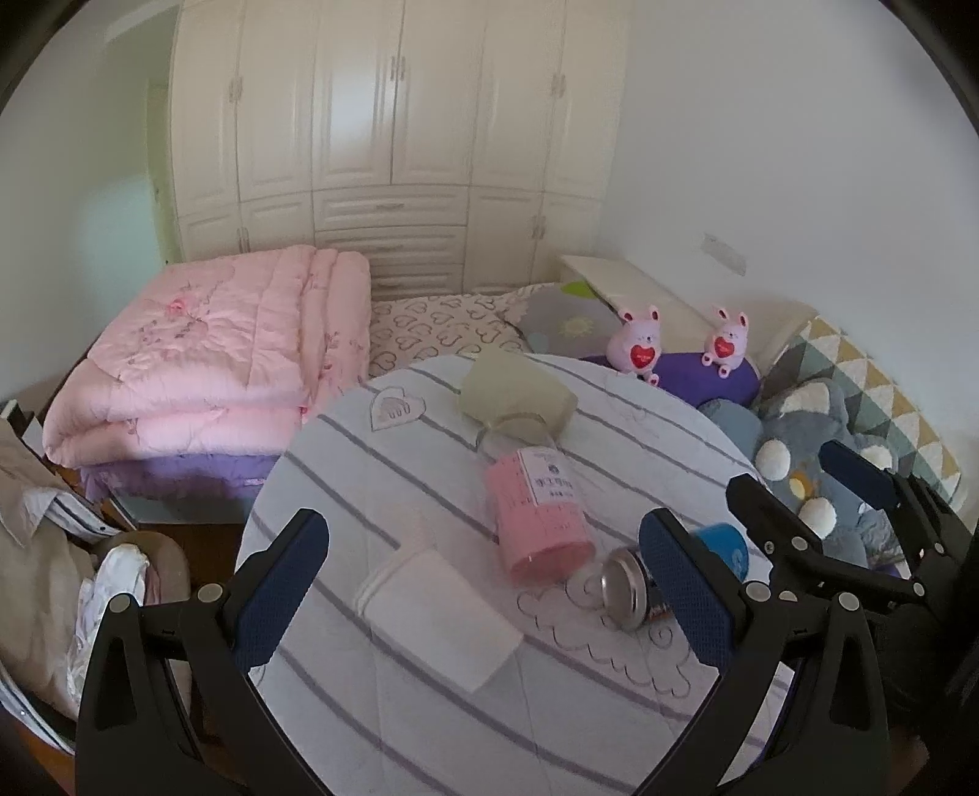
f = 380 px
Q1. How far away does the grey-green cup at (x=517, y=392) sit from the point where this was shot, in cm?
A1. 34.5 centimeters

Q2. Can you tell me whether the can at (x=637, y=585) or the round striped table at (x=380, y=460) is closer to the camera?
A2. the can

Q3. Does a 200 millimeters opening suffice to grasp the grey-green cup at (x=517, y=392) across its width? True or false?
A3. true

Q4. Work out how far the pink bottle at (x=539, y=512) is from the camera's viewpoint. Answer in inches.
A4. 9.8 inches

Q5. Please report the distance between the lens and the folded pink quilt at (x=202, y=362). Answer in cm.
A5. 66.3 centimeters

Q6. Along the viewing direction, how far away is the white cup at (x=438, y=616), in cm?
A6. 19.2 centimeters

